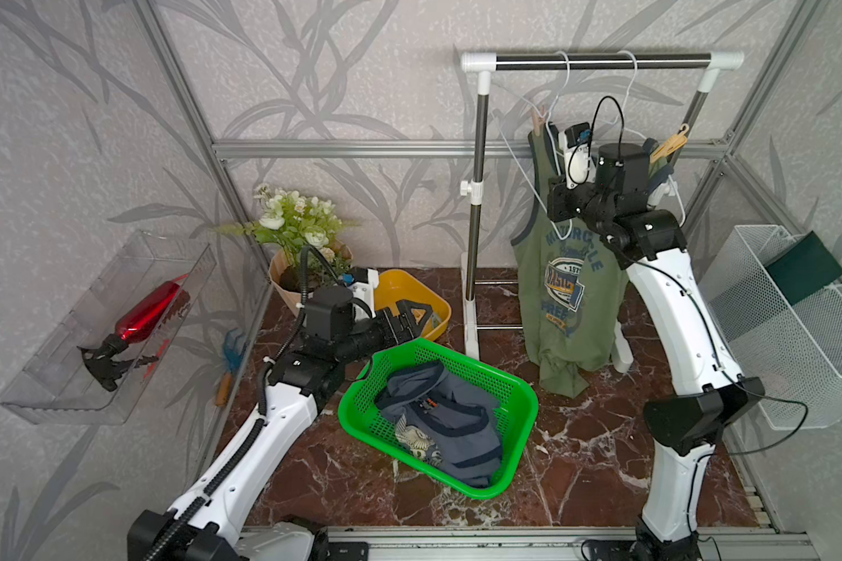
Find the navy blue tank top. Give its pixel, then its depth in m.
(452, 423), 0.814 m
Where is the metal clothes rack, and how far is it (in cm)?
(709, 62), 64.3 cm
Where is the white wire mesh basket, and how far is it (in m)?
(825, 353), 0.605 m
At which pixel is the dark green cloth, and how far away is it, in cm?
(798, 273), 70.8 cm
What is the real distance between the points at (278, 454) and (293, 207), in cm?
57.9
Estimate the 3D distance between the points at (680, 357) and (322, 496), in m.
0.703
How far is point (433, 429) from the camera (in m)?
0.836
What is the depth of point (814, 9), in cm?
73.8
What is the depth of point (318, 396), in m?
0.547
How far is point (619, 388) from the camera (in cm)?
98.8
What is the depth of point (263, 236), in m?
0.912
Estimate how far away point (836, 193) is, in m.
0.727
